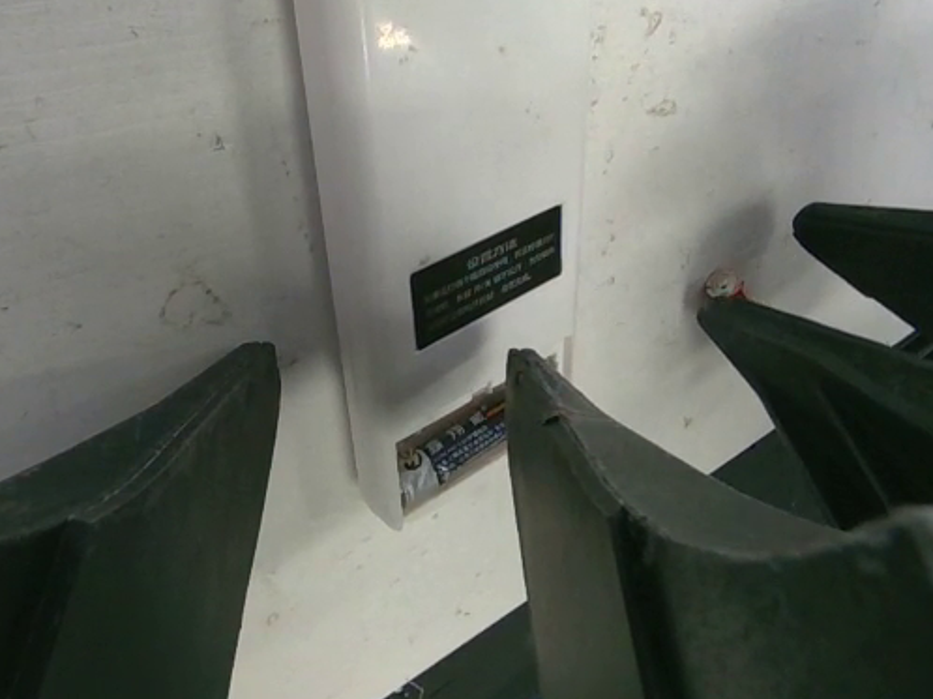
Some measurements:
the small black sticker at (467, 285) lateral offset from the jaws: Right by 1.5 cm.
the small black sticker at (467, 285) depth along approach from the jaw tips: 1.2 cm.
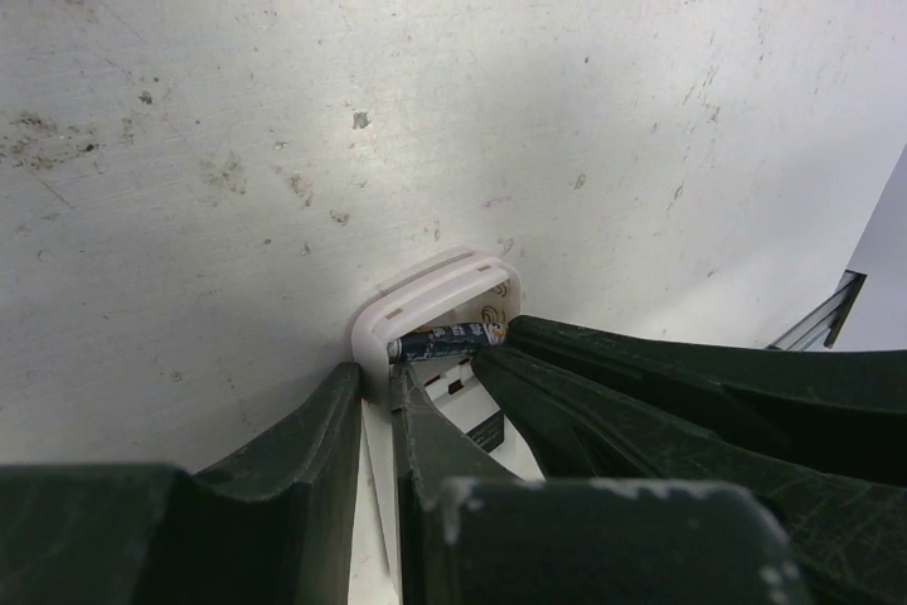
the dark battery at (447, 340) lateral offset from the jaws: Right by 2.0 cm.
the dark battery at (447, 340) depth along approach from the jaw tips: 1.0 cm.
